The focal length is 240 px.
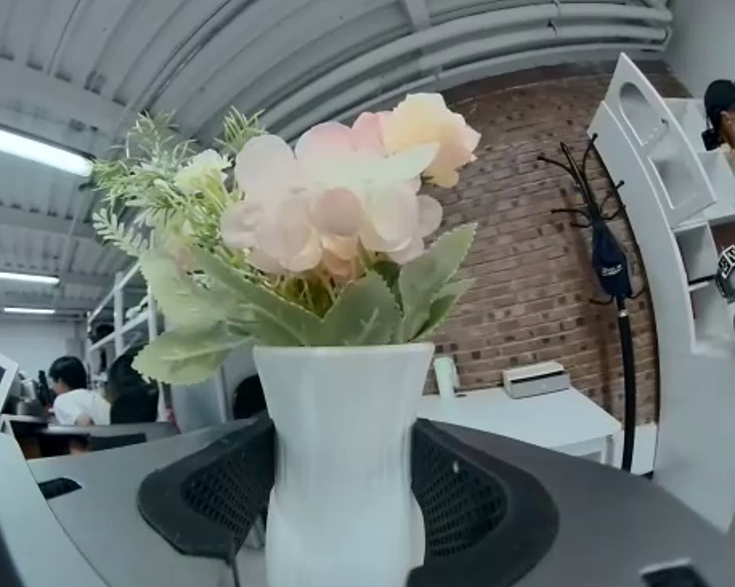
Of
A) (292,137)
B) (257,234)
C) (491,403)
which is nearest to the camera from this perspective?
(257,234)

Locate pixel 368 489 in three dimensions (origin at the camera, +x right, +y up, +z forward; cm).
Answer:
(0.2, -7.2, 7.4)

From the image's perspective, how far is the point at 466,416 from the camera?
0.839 m

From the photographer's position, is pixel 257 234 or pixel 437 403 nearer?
pixel 257 234

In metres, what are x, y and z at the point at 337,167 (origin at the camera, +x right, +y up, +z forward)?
(-0.009, 0.041, 0.073)

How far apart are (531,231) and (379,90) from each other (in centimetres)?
120.7

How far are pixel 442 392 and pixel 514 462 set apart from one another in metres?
1.187

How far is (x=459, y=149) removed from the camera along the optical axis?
0.082 meters

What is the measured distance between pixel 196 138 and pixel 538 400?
2788 millimetres

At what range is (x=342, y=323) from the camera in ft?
0.260

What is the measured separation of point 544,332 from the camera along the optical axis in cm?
106.2

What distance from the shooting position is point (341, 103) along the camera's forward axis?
4.282 feet

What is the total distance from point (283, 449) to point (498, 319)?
1.270 m

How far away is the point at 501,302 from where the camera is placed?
115.2cm

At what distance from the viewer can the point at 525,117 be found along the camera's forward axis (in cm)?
116.4

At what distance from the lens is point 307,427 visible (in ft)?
0.243

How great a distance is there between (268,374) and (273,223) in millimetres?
53

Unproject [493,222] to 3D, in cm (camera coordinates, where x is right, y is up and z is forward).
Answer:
(66.2, 37.3, 120.1)

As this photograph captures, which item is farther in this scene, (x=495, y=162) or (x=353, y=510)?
(x=495, y=162)

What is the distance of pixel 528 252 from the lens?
1.127 metres

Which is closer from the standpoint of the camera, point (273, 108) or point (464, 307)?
point (464, 307)

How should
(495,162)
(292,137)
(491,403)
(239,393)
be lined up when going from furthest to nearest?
(292,137), (495,162), (239,393), (491,403)

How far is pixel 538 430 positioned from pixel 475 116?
1634 mm
